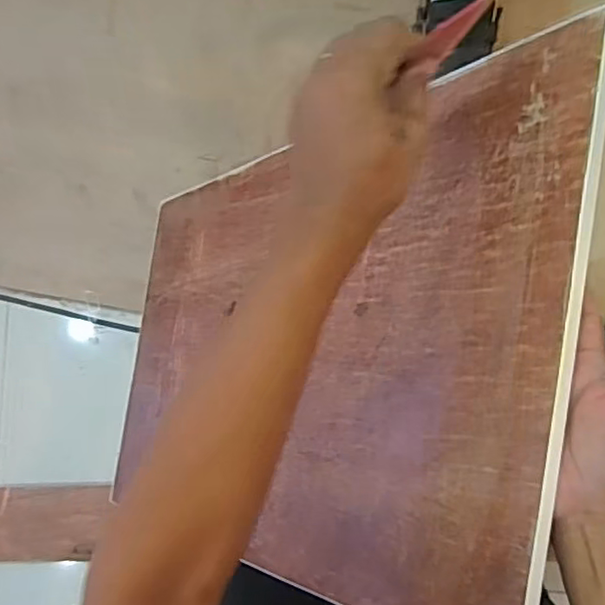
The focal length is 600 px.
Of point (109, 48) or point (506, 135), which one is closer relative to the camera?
point (506, 135)

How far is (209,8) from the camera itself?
37.87 inches

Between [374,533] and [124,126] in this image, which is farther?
[124,126]

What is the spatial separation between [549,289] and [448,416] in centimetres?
10.8

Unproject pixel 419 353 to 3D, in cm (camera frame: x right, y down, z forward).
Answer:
(8.9, 4.3, 46.5)

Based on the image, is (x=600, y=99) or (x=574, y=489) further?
(x=600, y=99)

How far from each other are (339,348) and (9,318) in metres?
0.591

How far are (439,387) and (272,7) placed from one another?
0.703m

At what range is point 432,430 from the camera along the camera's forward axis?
1.422 ft

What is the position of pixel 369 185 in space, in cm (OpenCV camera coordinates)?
(4.0, -6.6, 37.9)

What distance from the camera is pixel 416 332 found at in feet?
1.555

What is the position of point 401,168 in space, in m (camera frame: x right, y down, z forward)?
(0.059, -0.076, 0.385)

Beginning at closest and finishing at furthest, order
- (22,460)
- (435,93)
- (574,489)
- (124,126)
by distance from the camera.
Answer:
1. (574,489)
2. (435,93)
3. (22,460)
4. (124,126)

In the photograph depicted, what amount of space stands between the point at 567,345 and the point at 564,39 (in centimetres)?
21.2

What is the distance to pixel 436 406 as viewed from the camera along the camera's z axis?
1.435ft

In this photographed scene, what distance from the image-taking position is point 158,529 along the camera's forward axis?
12.35 inches

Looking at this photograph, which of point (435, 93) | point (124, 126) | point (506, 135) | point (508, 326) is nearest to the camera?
point (508, 326)

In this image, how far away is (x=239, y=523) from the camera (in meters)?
0.342

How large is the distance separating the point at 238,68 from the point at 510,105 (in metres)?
0.560

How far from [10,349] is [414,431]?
682 mm

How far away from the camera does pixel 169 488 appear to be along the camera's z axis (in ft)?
1.057

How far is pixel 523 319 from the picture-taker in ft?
1.337

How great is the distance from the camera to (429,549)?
1.326ft
